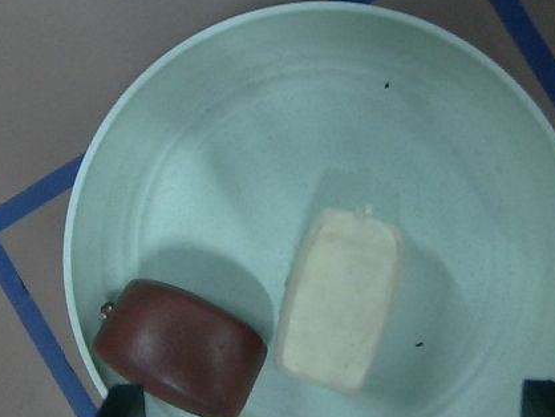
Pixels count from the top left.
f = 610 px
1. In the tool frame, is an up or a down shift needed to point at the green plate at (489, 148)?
Move the gripper up.
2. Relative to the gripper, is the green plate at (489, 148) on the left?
No.
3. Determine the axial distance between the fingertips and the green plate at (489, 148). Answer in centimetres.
Roughly 8.5 cm.
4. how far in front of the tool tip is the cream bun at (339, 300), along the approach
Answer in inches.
2.1 in ahead.
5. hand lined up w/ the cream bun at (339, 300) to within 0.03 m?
Yes.
